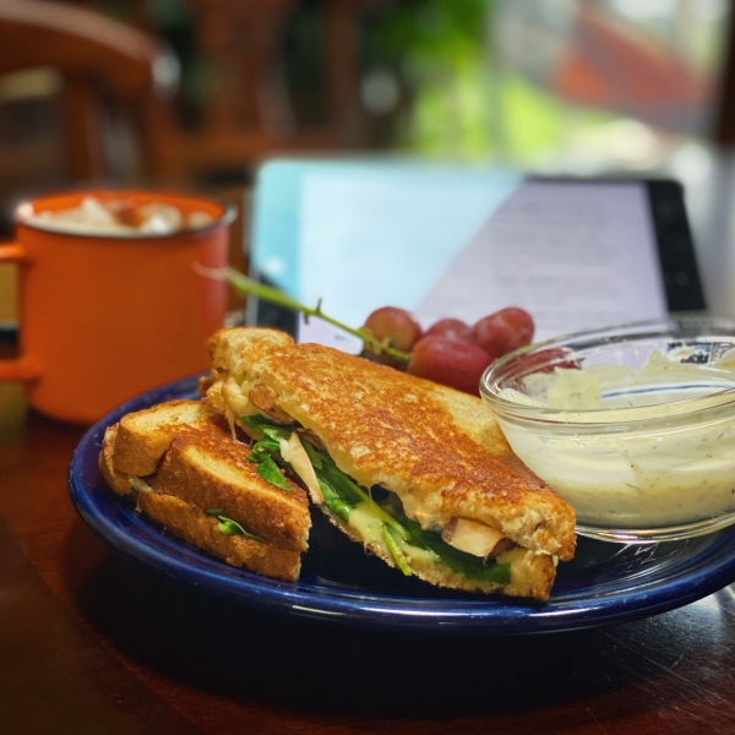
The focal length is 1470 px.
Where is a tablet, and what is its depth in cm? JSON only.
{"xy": [468, 244], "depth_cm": 74.5}
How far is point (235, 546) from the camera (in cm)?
47.2
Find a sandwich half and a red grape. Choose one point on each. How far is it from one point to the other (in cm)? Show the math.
Sandwich half: at (395, 461), depth: about 48.0 cm
Red grape: at (450, 363), depth: about 58.8 cm
Gap across the image: about 4.0 cm
Depth gap = 58.8 - 48.0 = 10.8 cm
Straight-line distance = sqrt(gap across the image^2 + depth gap^2) = sqrt(4.0^2 + 10.8^2) = 11.5 cm
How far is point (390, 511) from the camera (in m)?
0.487
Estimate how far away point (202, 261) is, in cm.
65.8
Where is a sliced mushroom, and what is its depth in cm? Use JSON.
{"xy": [475, 538], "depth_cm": 46.9}
